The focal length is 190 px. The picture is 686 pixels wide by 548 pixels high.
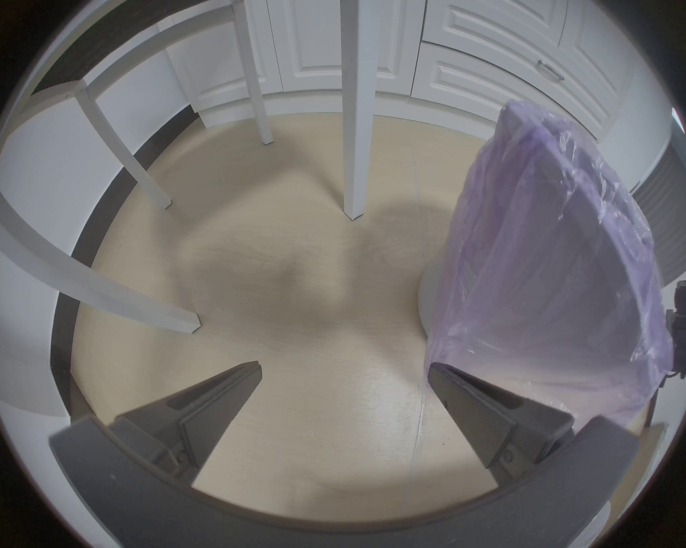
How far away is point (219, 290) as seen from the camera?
27.3cm

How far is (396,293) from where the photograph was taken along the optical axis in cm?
26.7

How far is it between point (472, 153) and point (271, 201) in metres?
0.58

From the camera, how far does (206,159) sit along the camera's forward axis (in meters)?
0.43

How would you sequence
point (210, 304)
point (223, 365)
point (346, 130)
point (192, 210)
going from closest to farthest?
1. point (346, 130)
2. point (223, 365)
3. point (210, 304)
4. point (192, 210)

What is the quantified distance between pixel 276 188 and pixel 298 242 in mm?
156

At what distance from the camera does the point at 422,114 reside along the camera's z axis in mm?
456

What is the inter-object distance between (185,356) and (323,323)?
239 mm

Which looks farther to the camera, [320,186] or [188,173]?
[188,173]

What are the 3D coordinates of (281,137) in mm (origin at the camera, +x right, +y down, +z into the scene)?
(-176, -399, 446)

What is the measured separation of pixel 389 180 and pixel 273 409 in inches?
17.96

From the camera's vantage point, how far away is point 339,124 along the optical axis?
46.6 cm

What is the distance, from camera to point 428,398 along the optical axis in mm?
208

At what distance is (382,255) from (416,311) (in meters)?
0.10

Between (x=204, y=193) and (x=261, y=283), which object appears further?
(x=204, y=193)

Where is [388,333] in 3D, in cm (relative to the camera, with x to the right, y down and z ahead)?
(6.4, 8.1, 24.5)

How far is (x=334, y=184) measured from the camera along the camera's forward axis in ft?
1.17

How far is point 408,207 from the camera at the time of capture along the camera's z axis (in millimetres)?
330

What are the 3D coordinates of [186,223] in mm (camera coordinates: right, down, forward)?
(-352, -116, 333)

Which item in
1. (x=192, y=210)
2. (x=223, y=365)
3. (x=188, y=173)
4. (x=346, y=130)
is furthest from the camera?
(x=188, y=173)

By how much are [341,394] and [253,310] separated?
0.570ft

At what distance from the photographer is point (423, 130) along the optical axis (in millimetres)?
463
